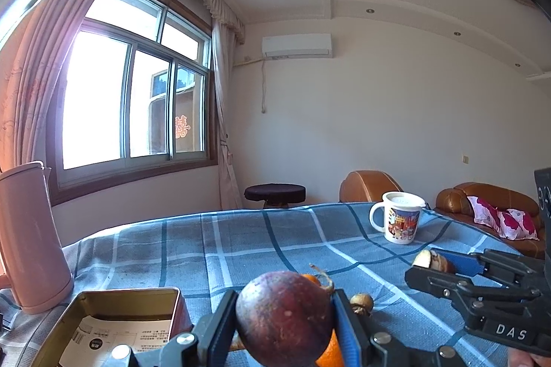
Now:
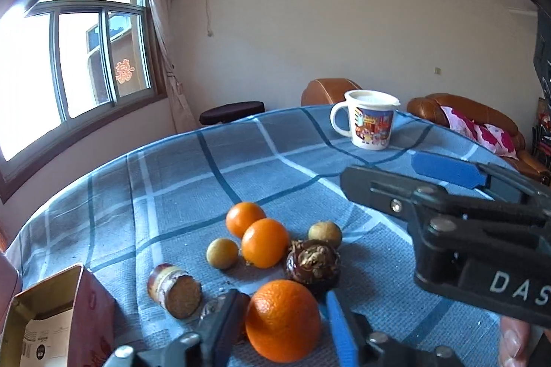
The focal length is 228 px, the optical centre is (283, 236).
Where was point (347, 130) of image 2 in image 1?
[382, 226]
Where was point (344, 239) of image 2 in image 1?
[374, 307]
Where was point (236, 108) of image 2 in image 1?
[279, 189]
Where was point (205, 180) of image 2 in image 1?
[268, 253]
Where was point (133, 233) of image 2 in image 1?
[206, 280]
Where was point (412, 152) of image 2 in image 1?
[432, 246]
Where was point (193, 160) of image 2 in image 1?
[259, 234]
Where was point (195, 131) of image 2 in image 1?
[260, 211]
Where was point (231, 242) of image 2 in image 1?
hidden
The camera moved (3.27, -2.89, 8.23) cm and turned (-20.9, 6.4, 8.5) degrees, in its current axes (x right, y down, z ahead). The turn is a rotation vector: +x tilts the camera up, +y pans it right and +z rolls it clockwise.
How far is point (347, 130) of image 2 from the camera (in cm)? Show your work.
In image 1: (382, 226)
Lens distortion: too large to triangulate
Depth ≈ 40.0 cm
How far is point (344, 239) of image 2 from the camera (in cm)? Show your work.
In image 1: (374, 307)
Lens distortion: too large to triangulate
Depth ≈ 20.3 cm
